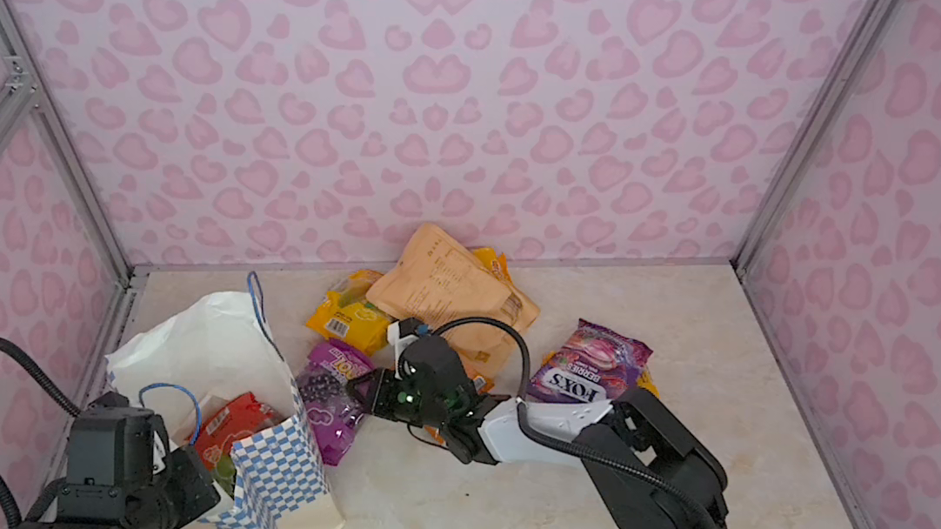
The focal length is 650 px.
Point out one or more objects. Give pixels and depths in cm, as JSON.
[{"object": "purple grape snack bag", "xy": [336, 418], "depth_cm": 92.3}, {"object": "red fruit candy bag", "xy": [220, 428], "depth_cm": 92.9}, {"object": "purple Fox's candy bag", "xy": [592, 363], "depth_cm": 98.6}, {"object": "white blue checkered paper bag", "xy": [280, 509], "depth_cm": 81.2}, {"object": "aluminium frame strut", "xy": [20, 78], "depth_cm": 91.5}, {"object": "yellow orange snack behind pouch", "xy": [486, 253], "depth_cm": 117.8}]
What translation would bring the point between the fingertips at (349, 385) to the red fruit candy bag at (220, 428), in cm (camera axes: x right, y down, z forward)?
-18.0, 5.6, -5.0
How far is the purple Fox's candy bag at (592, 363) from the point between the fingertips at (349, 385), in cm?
37.0
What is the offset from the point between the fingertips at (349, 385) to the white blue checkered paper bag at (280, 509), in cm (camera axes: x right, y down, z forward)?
-7.3, 13.8, -16.6
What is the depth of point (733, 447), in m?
0.997
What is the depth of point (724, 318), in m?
1.162
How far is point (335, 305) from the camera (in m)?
1.105
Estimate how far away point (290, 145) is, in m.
1.068
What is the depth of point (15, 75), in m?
0.914
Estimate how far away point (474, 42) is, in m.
0.945
